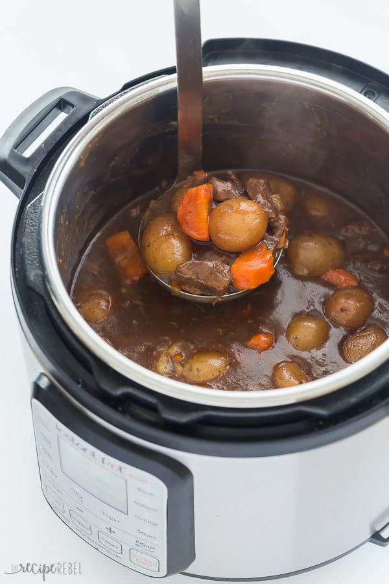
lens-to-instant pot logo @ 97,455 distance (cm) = 72.3
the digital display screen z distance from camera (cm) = 74.6
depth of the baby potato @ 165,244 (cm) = 87.9
